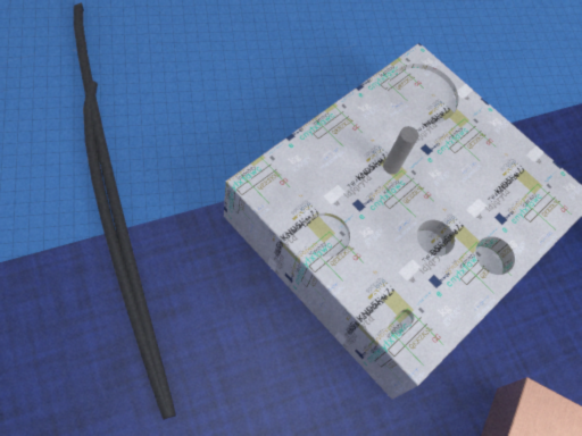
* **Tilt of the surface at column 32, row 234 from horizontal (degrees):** 0°
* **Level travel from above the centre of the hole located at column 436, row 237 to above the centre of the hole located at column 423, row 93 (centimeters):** 10 cm
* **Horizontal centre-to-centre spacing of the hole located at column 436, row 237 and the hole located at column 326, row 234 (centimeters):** 6 cm
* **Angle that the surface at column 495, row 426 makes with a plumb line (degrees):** 0°
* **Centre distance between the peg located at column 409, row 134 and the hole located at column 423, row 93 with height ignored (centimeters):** 6 cm
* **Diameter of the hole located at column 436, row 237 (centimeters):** 2 cm
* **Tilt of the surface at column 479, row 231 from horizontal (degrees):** 0°
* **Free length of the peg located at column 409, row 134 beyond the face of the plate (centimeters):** 3 cm
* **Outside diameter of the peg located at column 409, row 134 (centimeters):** 1 cm
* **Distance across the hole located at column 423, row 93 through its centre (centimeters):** 4 cm
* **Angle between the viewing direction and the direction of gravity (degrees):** 26°
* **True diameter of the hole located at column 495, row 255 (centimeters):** 2 cm
